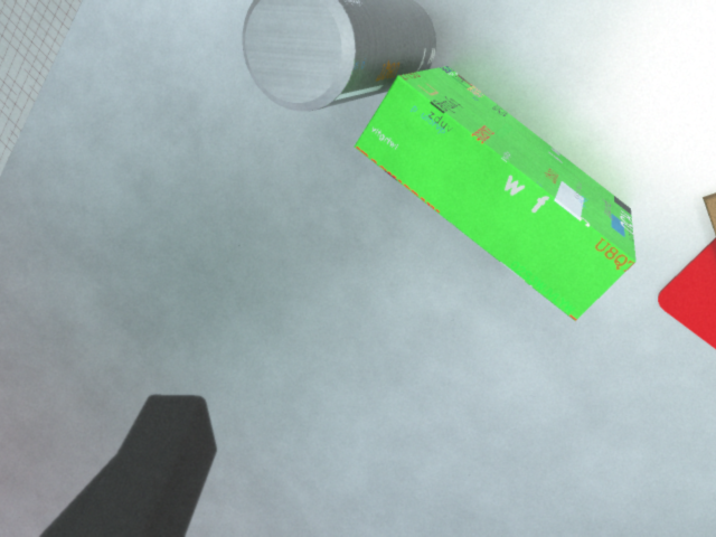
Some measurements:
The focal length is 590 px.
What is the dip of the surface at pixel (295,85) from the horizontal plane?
Approx. 0°
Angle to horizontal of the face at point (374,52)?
Approx. 90°
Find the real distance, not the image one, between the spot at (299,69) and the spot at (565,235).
Approx. 14.1 centimetres
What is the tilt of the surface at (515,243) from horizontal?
Approx. 0°
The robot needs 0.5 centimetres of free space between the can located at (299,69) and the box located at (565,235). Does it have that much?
Yes
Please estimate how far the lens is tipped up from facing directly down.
Approx. 31°
